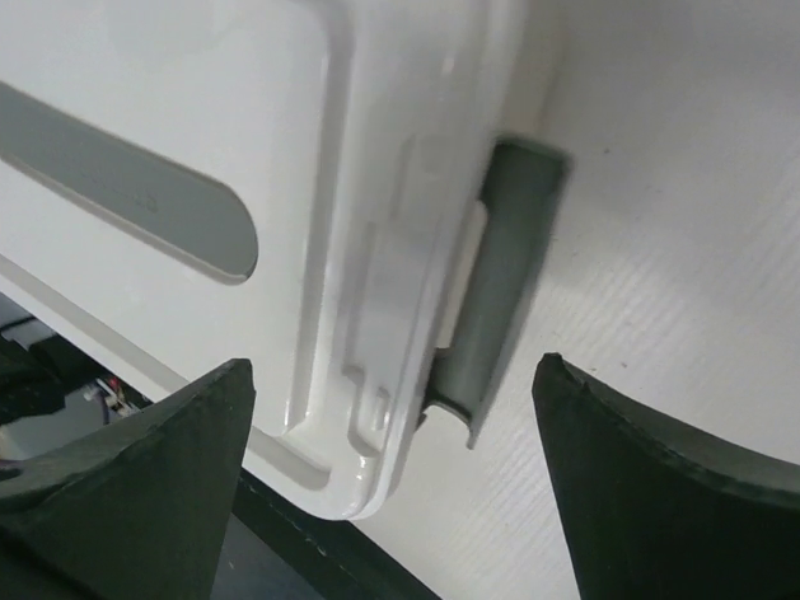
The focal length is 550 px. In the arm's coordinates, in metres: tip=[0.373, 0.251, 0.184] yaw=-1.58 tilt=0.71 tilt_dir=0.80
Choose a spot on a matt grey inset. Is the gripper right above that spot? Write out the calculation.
Matt grey inset: at (174, 202)
Where the gripper would land: (410, 343)
Offset right in the picture ~ -0.091 m
Offset up in the picture ~ 0.031 m
Picture right, in the arm's axes = (cos(yaw), sin(yaw)) = (cos(-1.58), sin(-1.58)) = (-0.009, -1.000)
Picture up, in the arm's axes = (-sin(yaw), cos(yaw)) = (1.000, -0.009)
Move = offset right * picture right + offset up * picture up = -0.091 * (-0.009, -1.000) + 0.031 * (1.000, -0.009) = (0.032, 0.091) m
Target = tip + move = (0.373, 0.251) + (0.032, 0.091) = (0.405, 0.342) m
Distance to move = sqrt(0.032**2 + 0.091**2) = 0.096 m
Lined up (within 0.02 m)? 0.096 >= 0.02, so no
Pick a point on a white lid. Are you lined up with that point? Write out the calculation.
White lid: at (313, 97)
Where the gripper would land: (410, 343)
Offset right in the picture ~ -0.027 m
Offset up in the picture ~ 0.067 m
Picture right, in the arm's axes = (cos(yaw), sin(yaw)) = (cos(-1.58), sin(-1.58)) = (-0.009, -1.000)
Picture up, in the arm's axes = (-sin(yaw), cos(yaw)) = (1.000, -0.009)
Move = offset right * picture right + offset up * picture up = -0.027 * (-0.009, -1.000) + 0.067 * (1.000, -0.009) = (0.067, 0.026) m
Target = tip + move = (0.373, 0.251) + (0.067, 0.026) = (0.440, 0.277) m
Distance to move = sqrt(0.067**2 + 0.026**2) = 0.072 m
Lined up (within 0.02 m)? 0.072 >= 0.02, so no
